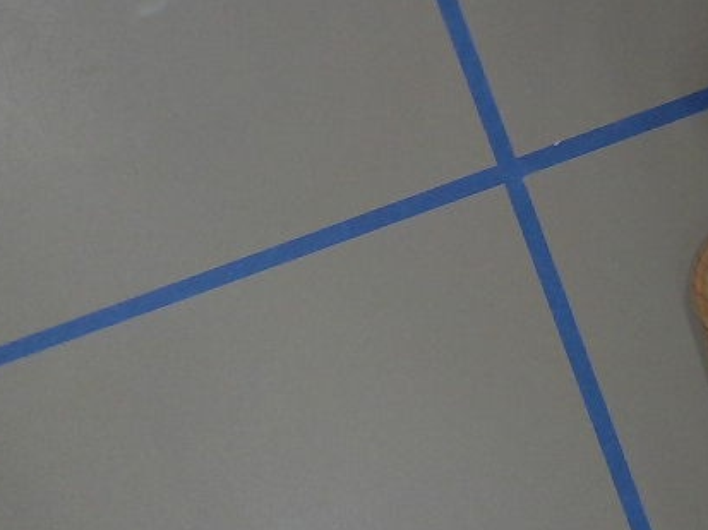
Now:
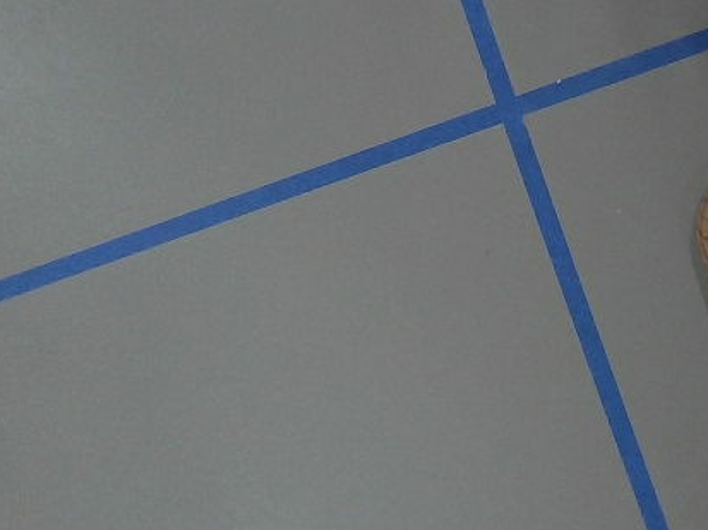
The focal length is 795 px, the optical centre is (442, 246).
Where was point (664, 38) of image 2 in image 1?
[660, 100]
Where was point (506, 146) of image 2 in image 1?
[507, 205]
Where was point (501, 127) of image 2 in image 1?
[502, 187]
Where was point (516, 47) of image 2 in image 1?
[517, 110]
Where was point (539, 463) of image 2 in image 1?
[540, 501]
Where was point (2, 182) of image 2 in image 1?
[38, 243]
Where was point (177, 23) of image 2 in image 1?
[194, 92]
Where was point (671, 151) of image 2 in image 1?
[666, 209]
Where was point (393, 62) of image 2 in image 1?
[399, 127]
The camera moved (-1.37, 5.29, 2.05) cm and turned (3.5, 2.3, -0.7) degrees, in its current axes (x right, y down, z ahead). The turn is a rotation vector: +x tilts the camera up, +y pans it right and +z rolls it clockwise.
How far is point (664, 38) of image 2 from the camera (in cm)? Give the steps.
Match in image 1: (660, 100)
Lens distortion: small
With the camera's turn undone = (660, 100) rotated by (-3.5, -2.3, 0.7) degrees = (626, 153)
Disparity in y = 153 - 38 = 115 px
Pixels from centre = 153 - 246 = -93 px
Depth = (focal length × move down - pixels from centre × move ahead) / disparity = (795 × 5.29 - (-93) × 2.05) / 115 = (4205.55 - (-190.65)) / 115 = 4396.2 / 115 = 38.2 cm
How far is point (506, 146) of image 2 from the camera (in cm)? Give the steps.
Match in image 1: (507, 205)
Lens distortion: small
With the camera's turn undone = (507, 205) rotated by (-3.5, -2.3, 0.7) degrees = (475, 254)
Disparity in y = 254 - 146 = 108 px
Pixels from centre = 254 - 246 = 8 px
Depth = (focal length × move down - pixels from centre × move ahead) / disparity = (795 × 5.29 - 8 × 2.05) / 108 = (4205.55 - 16.4) / 108 = 4189.15 / 108 = 38.8 cm
